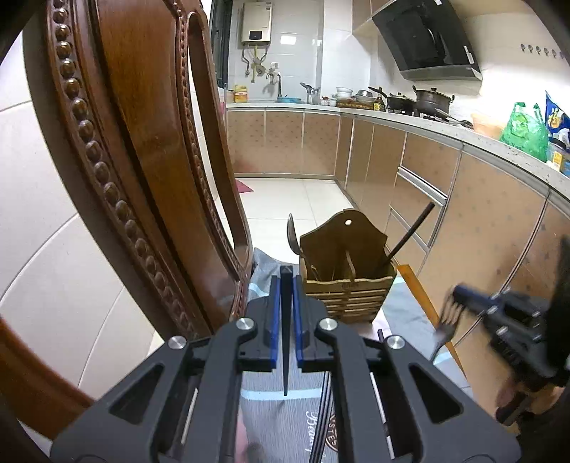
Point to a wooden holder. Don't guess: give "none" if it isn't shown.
347,281
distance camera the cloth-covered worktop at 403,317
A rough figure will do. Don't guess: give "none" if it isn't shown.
14 inches
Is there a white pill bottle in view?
nope
